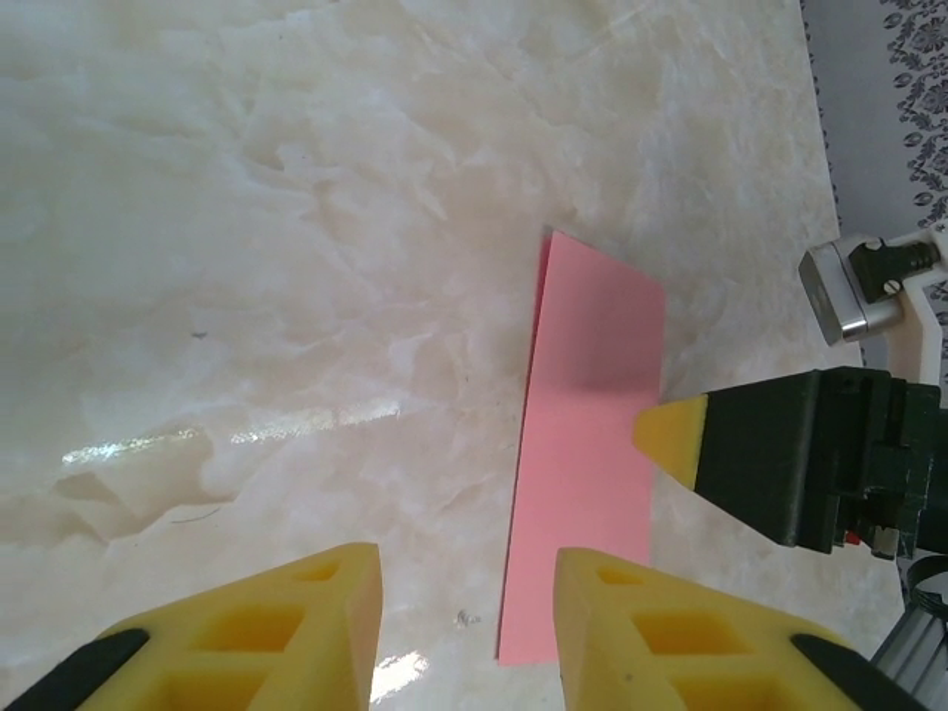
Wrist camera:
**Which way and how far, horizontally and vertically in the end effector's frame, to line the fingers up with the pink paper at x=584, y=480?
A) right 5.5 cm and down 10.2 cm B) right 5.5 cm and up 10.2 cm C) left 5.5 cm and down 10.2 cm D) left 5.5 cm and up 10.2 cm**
A) right 5.5 cm and down 10.2 cm

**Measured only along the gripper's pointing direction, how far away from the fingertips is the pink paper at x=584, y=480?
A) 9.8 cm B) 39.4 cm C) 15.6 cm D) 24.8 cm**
C) 15.6 cm

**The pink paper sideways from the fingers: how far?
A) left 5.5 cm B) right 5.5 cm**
B) right 5.5 cm

